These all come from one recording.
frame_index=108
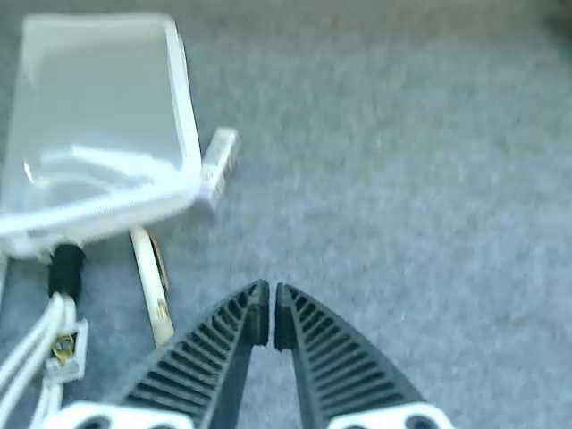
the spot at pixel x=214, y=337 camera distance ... 102 mm
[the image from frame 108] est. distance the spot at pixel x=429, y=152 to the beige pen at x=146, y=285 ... 211 mm
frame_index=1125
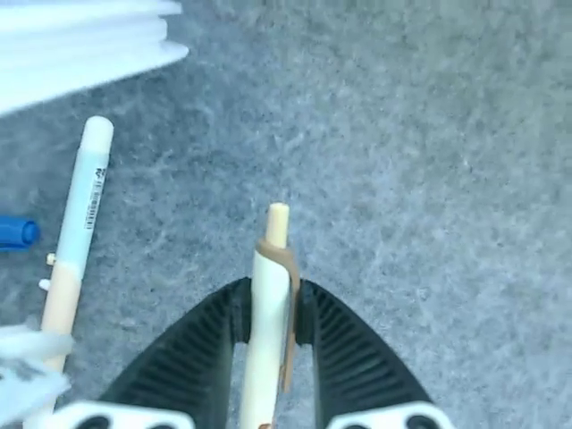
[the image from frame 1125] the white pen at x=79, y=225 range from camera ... 175 mm
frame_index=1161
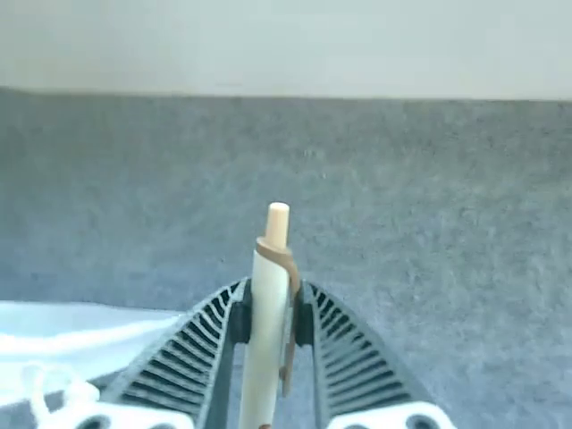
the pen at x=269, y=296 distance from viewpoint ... 125 mm
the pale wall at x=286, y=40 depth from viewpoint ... 450 mm
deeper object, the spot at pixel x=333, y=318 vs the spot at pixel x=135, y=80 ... the spot at pixel x=135, y=80
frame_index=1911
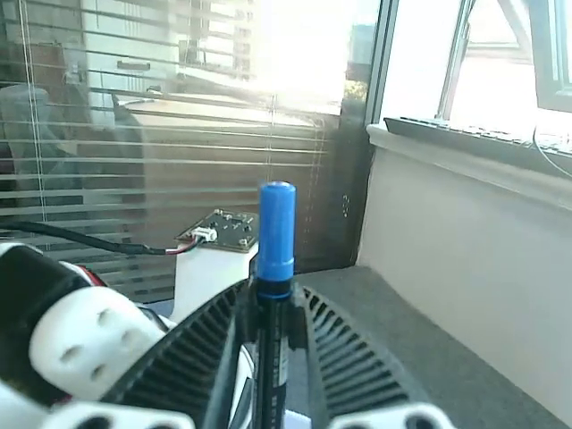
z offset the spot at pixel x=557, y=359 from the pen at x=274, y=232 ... 353 mm
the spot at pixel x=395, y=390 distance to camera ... 83 mm
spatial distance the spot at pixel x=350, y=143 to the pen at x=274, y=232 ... 658 mm
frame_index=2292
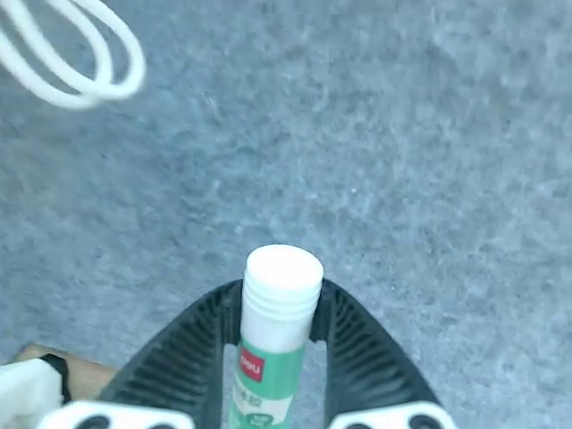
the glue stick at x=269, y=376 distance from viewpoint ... 118 mm
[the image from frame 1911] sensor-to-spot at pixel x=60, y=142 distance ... 555 mm
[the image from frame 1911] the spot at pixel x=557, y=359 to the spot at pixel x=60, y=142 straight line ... 689 mm
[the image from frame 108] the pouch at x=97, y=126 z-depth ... 301 mm
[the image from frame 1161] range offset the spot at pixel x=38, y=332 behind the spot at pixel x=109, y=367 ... 47 mm
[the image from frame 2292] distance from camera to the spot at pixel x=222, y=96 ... 205 mm
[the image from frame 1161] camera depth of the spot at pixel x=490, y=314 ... 294 mm
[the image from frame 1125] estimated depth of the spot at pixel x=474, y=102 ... 186 mm
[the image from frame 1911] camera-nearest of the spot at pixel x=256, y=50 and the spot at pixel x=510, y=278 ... the spot at pixel x=510, y=278
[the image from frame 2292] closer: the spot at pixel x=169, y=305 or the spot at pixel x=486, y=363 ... the spot at pixel x=486, y=363
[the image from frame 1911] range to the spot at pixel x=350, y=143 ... 752 mm
